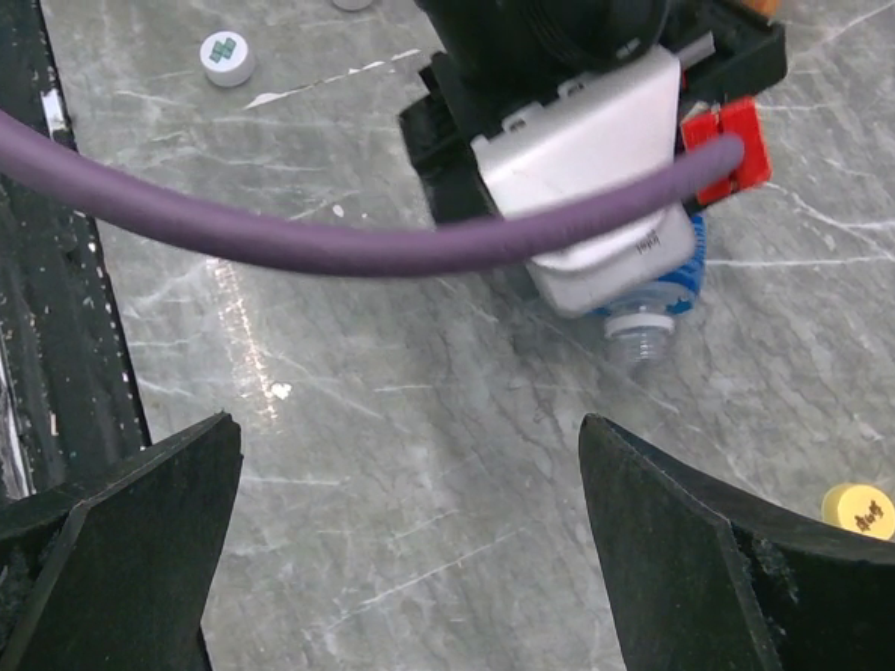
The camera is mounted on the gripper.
- Tell me the x, y, z offset in cm from the gripper's fingertips to the blue-labelled bottle, along camera axes x right, y down, z forward.
= (10.7, -3.8, 13.5)
